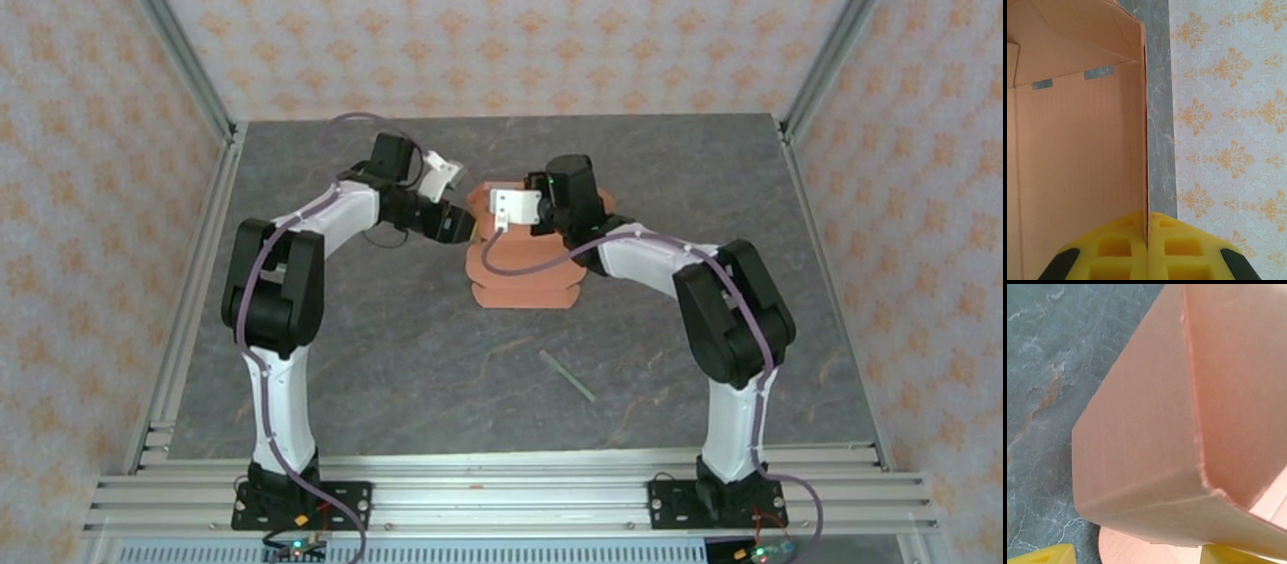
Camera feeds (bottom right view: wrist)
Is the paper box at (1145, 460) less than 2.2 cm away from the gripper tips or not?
no
